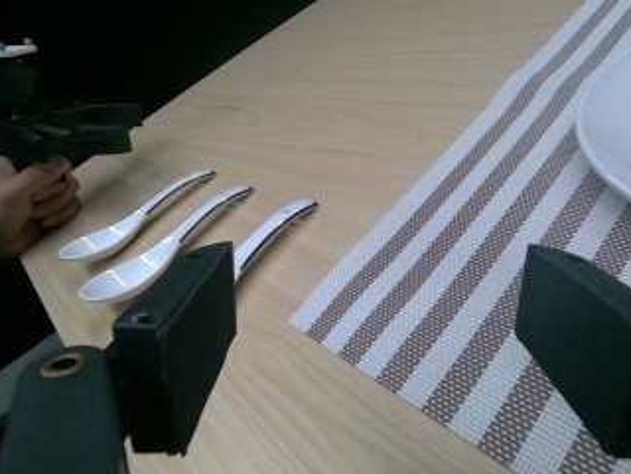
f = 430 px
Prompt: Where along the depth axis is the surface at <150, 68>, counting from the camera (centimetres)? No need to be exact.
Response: About 119 centimetres from the camera.

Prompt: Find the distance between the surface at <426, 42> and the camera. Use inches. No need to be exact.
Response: Close to 16 inches.

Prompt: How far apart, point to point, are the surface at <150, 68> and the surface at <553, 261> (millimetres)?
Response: ~1298 millimetres

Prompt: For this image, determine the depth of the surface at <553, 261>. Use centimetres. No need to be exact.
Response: The camera is 8 centimetres from the surface at <553, 261>.

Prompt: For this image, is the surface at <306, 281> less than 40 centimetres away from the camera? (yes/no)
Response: yes

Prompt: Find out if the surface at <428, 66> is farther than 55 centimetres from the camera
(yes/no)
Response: no

